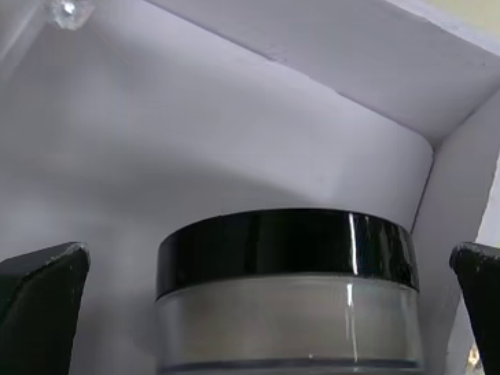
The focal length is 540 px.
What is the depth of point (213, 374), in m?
0.10
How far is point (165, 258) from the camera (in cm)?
10.9
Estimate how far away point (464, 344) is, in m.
0.10
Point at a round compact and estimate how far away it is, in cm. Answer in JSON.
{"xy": [290, 289], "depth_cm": 9.5}
